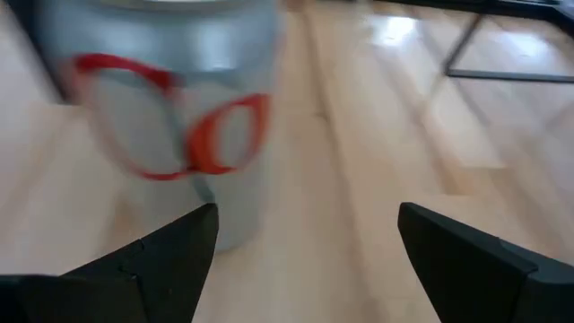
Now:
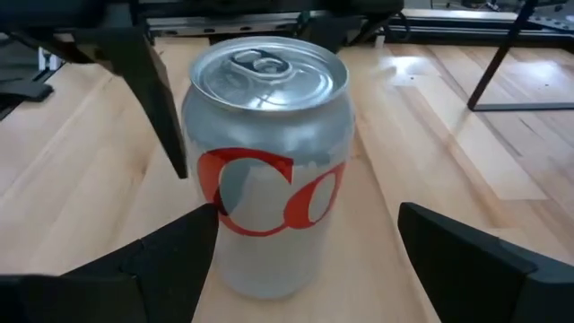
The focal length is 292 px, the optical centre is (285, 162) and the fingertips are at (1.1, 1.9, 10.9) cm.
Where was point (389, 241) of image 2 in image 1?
[342, 203]
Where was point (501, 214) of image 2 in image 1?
[459, 181]
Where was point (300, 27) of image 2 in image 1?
out of view
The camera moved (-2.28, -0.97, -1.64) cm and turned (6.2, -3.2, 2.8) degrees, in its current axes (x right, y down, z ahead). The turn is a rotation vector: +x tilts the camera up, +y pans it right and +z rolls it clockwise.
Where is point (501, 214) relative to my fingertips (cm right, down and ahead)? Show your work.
Same point in image 1: (459, 181)
Lens distortion: small, but the shift is too small to rely on once the turn is undone
Depth: about 21.4 cm
Right of the camera: about 16.1 cm
Down from the camera: about 3.9 cm
From the fingertips = (right, down, depth) - fingertips = (16.1, 3.9, 21.4) - (1.1, 1.9, 10.9) = (15.0, 2.0, 10.5) cm
If I closed now, would that point be between the fingertips? no
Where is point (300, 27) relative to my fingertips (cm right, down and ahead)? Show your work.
Same point in image 1: out of view, so can't triangulate
Depth: about 14.8 cm
Right of the camera = (x - centre x) * depth / focal length = (300 - 285) * 14.8 / 292 = 0.8 cm
Down from the camera = (y - centre y) * depth / focal length = (27 - 162) * 14.8 / 292 = -6.8 cm
From the fingertips = (right, down, depth) - fingertips = (0.8, -6.8, 14.8) - (1.1, 1.9, 10.9) = (-0.3, -8.7, 3.9) cm
If I closed now, would that point be between the fingertips? no
